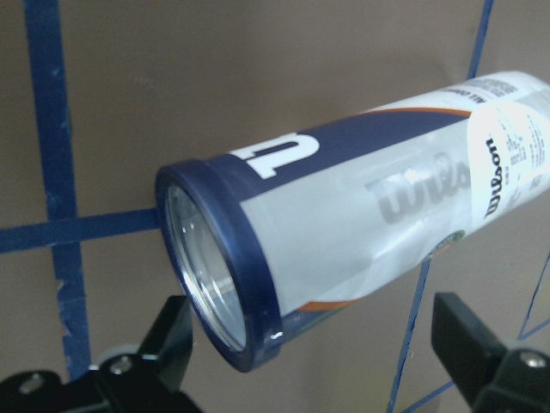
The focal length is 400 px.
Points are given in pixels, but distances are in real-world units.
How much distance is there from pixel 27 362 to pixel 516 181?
8.81 inches

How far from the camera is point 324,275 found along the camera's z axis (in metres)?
0.13

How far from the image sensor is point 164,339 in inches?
4.50

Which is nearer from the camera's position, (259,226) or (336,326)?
(259,226)

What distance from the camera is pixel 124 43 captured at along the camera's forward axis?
5.58 inches

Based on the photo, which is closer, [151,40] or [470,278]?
[151,40]

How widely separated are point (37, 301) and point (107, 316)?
0.03 meters

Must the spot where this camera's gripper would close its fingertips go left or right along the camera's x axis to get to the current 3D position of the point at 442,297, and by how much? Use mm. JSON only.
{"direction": "right", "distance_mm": 43}

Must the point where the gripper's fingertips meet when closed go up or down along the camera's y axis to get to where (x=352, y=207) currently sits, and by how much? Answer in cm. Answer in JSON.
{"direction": "up", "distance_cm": 3.8}

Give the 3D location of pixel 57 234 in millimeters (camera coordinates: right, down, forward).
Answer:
(-85, 11, 151)

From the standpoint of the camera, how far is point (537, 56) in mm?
296

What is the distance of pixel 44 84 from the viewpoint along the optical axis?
0.435 ft

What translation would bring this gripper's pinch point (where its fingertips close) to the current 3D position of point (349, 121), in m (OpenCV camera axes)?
(0.016, -0.072, 0.004)

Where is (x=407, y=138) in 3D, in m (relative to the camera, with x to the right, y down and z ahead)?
(0.049, -0.026, 0.156)

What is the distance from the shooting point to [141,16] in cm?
14.2

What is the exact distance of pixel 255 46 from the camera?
0.557 feet

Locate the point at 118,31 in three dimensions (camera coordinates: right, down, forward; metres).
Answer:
(-0.057, -0.060, 0.139)

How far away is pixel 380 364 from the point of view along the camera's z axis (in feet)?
1.06

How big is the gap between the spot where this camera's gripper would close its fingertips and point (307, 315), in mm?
30

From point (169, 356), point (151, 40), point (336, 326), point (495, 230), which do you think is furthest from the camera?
point (495, 230)

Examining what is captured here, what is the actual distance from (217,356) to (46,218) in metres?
0.12

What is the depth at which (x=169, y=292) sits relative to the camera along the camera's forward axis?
0.617ft

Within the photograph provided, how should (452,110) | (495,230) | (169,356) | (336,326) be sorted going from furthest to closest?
(495,230)
(336,326)
(452,110)
(169,356)

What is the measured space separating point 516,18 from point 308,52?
172 mm

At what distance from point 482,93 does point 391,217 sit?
9.3cm

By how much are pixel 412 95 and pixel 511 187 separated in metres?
0.08

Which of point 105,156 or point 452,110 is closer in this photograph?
point 105,156
